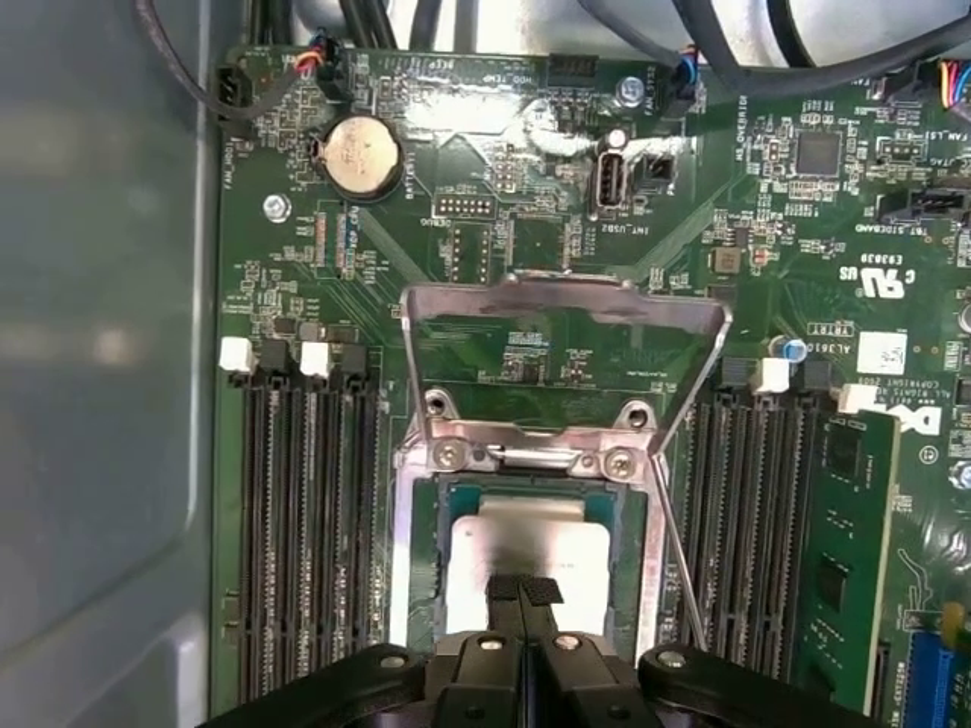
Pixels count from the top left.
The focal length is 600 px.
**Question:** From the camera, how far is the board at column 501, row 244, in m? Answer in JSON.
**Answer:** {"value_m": 0.165}

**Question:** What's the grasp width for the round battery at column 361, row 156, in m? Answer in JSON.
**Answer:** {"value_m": 0.022}

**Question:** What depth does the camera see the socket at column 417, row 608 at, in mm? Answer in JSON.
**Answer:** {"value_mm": 171}

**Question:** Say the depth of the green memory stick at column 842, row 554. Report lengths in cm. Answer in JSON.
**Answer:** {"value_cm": 14.9}

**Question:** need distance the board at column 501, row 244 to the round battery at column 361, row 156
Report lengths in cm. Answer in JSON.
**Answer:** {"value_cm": 4.4}

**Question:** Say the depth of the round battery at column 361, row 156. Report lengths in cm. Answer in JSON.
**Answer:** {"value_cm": 15.9}

